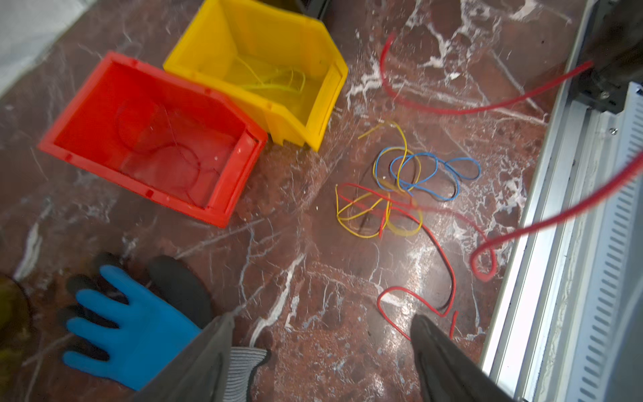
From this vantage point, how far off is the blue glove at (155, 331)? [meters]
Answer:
around 0.226 m
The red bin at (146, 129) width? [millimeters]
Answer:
around 119 mm
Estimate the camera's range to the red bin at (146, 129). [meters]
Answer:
around 0.307 m
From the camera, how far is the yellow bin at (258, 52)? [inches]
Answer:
around 13.0 in
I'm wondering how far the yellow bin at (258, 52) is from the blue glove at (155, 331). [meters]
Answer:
around 0.350 m
